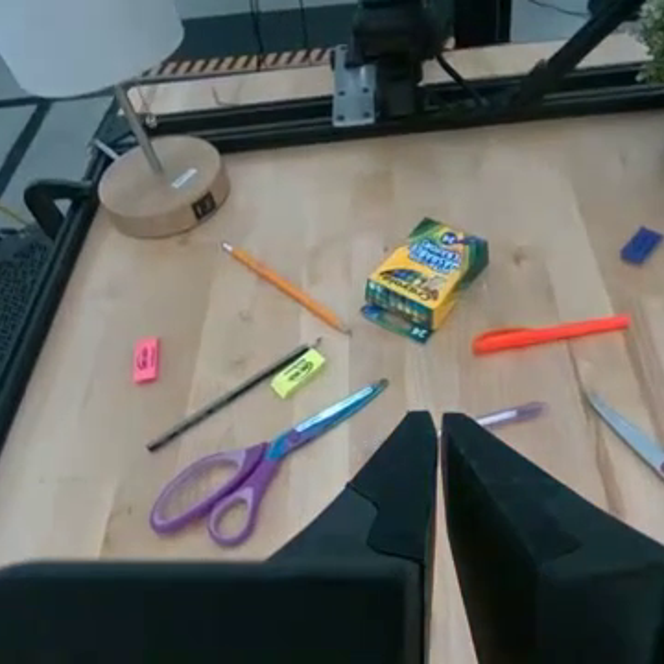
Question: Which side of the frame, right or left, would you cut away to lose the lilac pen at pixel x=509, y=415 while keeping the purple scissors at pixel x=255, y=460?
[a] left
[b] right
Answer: b

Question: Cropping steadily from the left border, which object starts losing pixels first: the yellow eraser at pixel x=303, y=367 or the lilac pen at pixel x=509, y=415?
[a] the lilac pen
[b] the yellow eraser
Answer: b

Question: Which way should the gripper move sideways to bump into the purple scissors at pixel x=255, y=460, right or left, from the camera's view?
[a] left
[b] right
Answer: a

